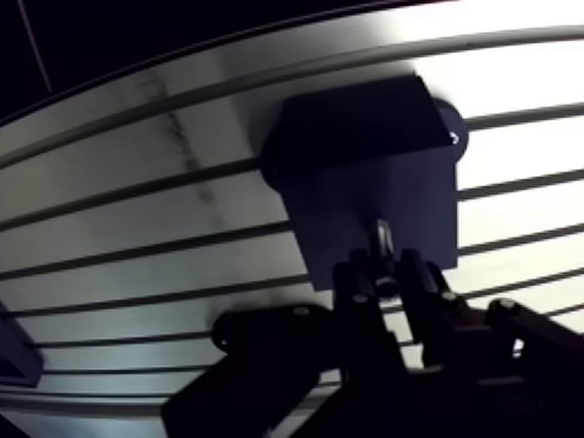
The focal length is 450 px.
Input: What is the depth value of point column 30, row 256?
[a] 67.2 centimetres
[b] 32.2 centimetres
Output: b
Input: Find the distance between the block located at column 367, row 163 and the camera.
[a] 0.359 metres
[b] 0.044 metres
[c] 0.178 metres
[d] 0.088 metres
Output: c
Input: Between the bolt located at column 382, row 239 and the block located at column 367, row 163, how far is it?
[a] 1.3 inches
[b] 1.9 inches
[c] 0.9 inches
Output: a
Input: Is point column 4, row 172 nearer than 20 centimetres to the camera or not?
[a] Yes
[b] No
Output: b
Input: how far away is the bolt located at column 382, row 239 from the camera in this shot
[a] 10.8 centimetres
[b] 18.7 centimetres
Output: b
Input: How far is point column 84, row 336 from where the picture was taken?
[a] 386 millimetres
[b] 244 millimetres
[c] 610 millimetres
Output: a
